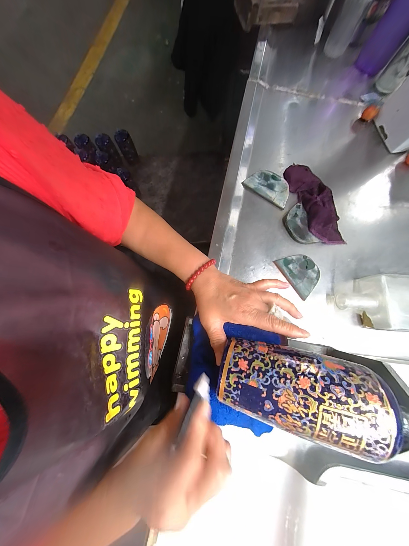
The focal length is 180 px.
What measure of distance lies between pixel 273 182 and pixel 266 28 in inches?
19.88

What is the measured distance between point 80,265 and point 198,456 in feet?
0.644

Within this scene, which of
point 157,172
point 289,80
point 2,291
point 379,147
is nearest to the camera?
point 2,291

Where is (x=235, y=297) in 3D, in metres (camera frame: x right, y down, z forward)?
(0.041, 0.032, 0.237)

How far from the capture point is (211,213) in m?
1.041

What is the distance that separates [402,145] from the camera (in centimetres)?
38.4

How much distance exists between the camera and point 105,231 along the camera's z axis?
0.235m

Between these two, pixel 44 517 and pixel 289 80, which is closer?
pixel 44 517

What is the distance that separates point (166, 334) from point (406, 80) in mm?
694

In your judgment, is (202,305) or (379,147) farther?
(379,147)

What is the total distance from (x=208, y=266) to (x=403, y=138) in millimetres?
509

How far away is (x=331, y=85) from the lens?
1.534 feet

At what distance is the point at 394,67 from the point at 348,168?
304 millimetres

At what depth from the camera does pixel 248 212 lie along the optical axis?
35.8cm

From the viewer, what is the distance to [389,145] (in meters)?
0.400

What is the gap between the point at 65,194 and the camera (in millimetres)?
174

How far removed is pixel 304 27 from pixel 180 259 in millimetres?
758

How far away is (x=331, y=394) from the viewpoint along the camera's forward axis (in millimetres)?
165

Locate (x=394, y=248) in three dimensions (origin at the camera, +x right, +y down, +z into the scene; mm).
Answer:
(377, -49, 352)

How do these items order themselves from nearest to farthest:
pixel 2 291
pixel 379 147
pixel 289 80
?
pixel 2 291 < pixel 379 147 < pixel 289 80

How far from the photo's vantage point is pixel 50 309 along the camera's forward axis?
137mm

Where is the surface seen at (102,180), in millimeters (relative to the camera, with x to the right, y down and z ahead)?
(-135, -122, 234)

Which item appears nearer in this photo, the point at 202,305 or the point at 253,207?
the point at 202,305
